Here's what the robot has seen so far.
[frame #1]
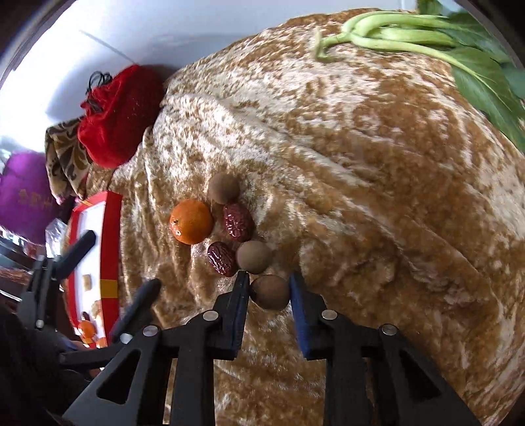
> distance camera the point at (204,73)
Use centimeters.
18.6 centimeters
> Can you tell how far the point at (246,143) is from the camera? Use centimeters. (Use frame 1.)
14.5 centimeters
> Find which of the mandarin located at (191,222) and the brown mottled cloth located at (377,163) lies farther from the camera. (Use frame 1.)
the mandarin
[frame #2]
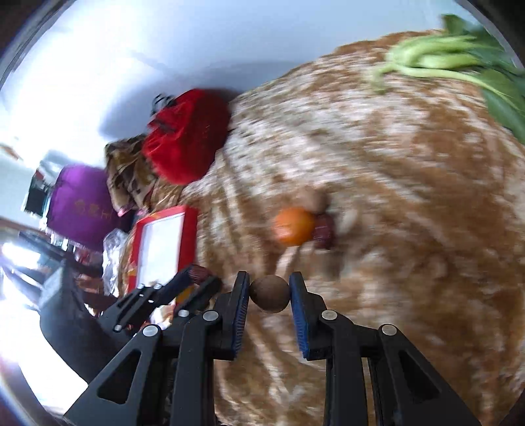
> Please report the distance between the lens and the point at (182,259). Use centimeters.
26.1 centimeters
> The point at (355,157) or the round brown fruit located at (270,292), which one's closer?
the round brown fruit located at (270,292)
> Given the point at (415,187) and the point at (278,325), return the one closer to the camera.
the point at (415,187)
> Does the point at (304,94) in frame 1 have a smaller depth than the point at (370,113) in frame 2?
yep
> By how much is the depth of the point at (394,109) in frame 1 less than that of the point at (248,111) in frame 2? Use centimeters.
16.5 centimeters
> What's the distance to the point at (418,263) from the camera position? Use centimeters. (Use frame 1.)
7.9 centimeters
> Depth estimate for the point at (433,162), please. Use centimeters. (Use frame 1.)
8.2 centimeters
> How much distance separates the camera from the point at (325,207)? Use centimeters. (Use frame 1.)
11.7 centimeters
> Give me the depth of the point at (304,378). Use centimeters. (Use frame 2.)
13.7 centimeters
